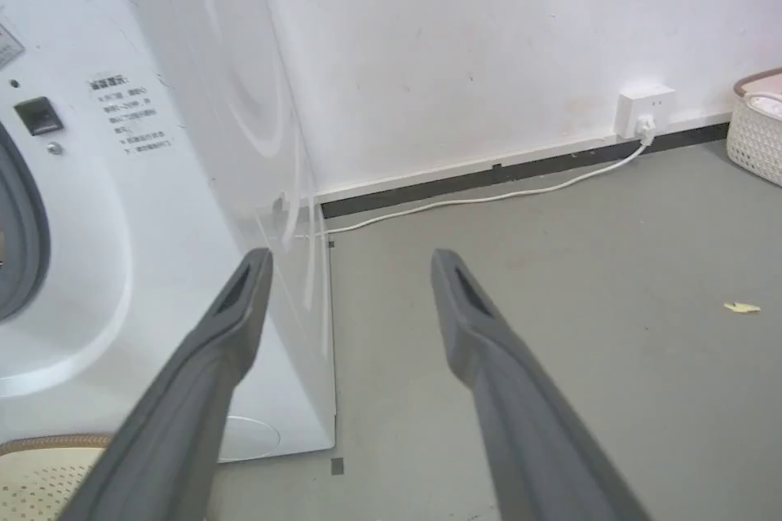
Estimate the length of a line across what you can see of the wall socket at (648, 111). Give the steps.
Actual span ≈ 10.4 cm
Edge pixels: (617, 111), (671, 111)
Span in pixels = 671 - 617 = 54 px
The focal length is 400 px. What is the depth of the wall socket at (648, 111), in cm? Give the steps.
Distance from the camera = focal length × actual span / span in pixels = 400 × 10.4 / 54 = 77.0 cm
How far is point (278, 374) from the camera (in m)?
0.39
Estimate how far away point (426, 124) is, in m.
0.81
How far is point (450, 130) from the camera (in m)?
0.81
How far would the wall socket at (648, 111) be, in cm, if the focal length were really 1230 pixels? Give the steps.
Distance from the camera = focal length × actual span / span in pixels = 1230 × 10.4 / 54 = 236.9 cm
